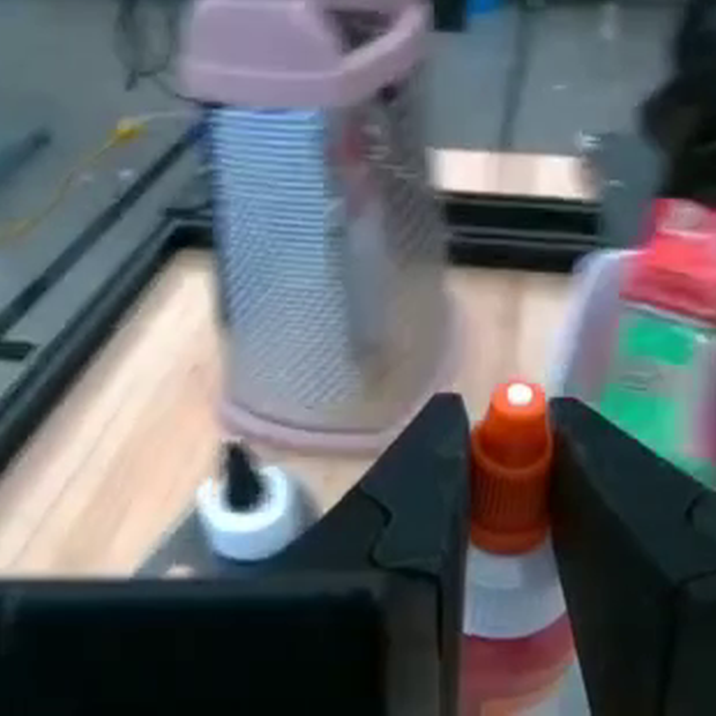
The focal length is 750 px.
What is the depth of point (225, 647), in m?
0.035
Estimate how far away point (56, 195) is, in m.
2.484
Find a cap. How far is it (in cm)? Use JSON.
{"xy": [513, 435], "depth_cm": 9.2}
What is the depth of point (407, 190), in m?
0.371
